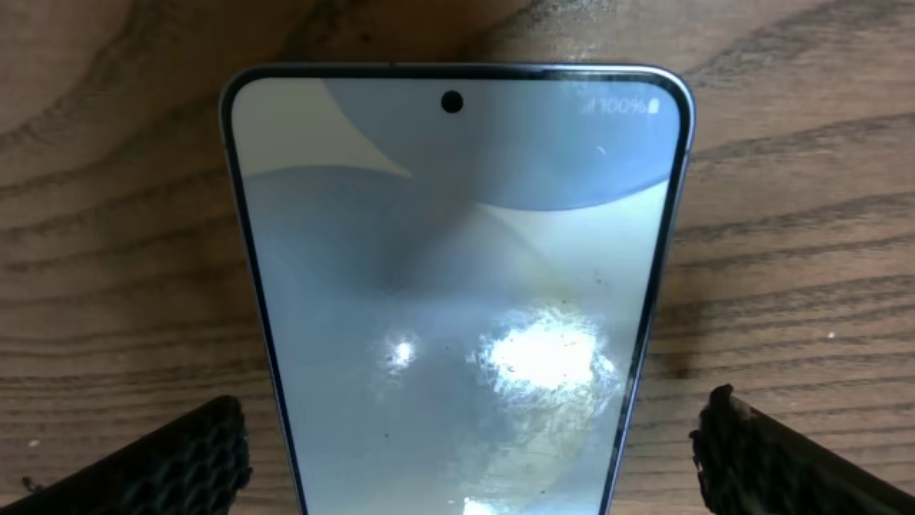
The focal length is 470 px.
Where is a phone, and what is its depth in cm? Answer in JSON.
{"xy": [459, 190], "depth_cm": 7.8}
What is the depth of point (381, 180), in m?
0.08
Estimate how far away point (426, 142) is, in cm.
7.5
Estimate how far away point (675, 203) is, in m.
0.08
